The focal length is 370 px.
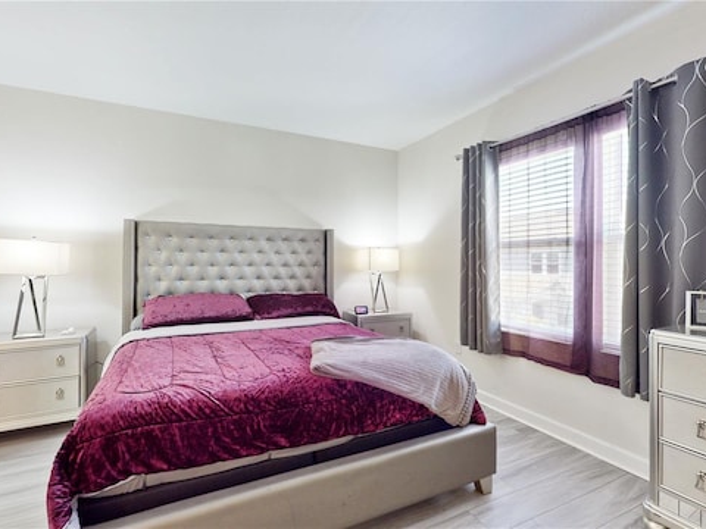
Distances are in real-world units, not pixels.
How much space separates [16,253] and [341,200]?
9.03ft

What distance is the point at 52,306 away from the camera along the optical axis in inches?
109

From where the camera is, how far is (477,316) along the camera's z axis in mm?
3064

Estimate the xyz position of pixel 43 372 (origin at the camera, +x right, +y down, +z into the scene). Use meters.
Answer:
(-2.08, 0.73, 2.37)

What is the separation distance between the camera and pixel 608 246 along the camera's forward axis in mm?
2348

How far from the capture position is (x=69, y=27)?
203 centimetres

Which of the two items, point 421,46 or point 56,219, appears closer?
point 421,46

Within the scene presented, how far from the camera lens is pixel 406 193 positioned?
4.19 m

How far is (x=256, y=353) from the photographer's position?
6.52ft

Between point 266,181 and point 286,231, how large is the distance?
1.75 ft

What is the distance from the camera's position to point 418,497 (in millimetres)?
1718

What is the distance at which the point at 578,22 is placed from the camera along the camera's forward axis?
7.00ft

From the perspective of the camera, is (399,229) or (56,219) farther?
(399,229)

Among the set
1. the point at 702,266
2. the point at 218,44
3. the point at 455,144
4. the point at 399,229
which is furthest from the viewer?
the point at 399,229

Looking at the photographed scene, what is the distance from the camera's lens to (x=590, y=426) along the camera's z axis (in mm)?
2414

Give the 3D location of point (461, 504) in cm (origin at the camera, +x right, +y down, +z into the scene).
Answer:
(53, 119, 185)

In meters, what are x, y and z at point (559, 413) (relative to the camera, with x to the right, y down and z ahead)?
(1.42, 1.03, 2.61)

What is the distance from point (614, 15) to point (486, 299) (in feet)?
6.28

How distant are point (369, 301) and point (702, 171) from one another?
113 inches

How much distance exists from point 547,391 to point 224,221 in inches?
119

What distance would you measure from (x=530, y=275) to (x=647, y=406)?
1.04 meters

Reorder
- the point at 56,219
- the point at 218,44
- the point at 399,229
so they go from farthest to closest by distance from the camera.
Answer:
the point at 399,229, the point at 56,219, the point at 218,44
